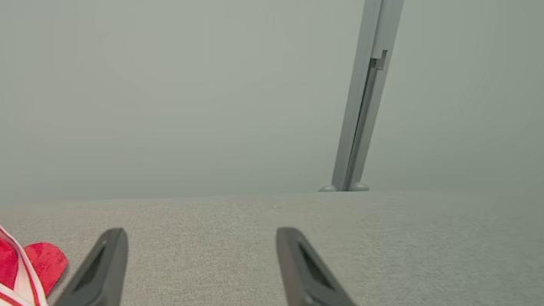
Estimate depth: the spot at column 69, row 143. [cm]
The spot at column 69, row 143 sits about 66.6 cm away.
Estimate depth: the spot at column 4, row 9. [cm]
The spot at column 4, row 9 sits about 57.4 cm away.
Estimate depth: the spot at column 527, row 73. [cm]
The spot at column 527, row 73 sits about 81.8 cm away.
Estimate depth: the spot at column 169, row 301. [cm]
The spot at column 169, row 301 sits about 26.3 cm away.
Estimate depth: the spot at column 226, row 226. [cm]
The spot at column 226, row 226 sits about 38.3 cm away.
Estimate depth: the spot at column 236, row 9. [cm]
The spot at column 236, row 9 sits about 66.1 cm away.
